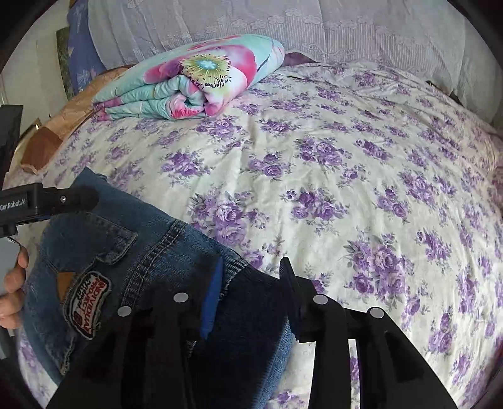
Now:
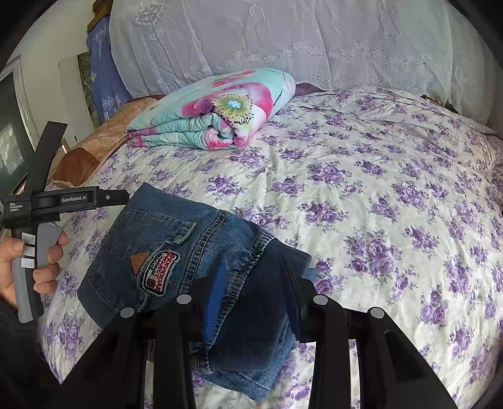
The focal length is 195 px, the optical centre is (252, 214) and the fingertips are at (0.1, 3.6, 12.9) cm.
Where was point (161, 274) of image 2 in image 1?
[88, 310]
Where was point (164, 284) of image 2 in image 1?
[92, 326]
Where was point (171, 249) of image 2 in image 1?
[101, 272]
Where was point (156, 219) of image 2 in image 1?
[90, 223]
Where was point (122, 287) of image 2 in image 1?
[51, 316]
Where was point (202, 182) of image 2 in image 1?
[158, 160]
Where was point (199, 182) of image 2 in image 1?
[155, 160]
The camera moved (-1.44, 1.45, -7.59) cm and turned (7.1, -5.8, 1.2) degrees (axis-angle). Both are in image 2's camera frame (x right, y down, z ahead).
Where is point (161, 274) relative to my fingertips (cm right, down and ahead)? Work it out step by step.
Match in image 1: (88, 310)
Lens distortion: too large to triangulate
Depth by eye ~ 14.5 cm
Right of the camera ~ -7.7 cm
Down from the camera ~ 5.0 cm
From the fingertips = (right, down, depth) - fingertips = (-7.7, 5.0, 14.5) - (0.1, 3.6, 12.9) = (-7.8, 1.4, 1.6) cm
Between the fingers? no
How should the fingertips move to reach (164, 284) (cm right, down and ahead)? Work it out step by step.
Match in image 1: (92, 326)
Lens distortion: too large to triangulate
Depth by eye ~ 13.9 cm
Right of the camera ~ -7.2 cm
Down from the camera ~ 5.7 cm
From the fingertips = (right, down, depth) - fingertips = (-7.2, 5.7, 13.9) - (0.1, 3.6, 12.9) = (-7.3, 2.1, 1.0) cm
Between the fingers? no
